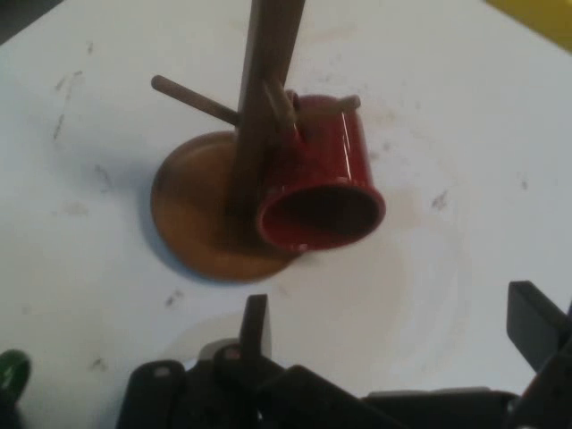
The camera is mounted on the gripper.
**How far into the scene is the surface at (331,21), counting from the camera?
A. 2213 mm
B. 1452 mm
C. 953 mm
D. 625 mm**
D. 625 mm

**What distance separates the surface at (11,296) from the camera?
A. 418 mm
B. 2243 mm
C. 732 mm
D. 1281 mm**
A. 418 mm

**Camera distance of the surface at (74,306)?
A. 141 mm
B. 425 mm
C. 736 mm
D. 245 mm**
B. 425 mm

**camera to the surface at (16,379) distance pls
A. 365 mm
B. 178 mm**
A. 365 mm

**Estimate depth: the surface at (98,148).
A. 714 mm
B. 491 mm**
B. 491 mm

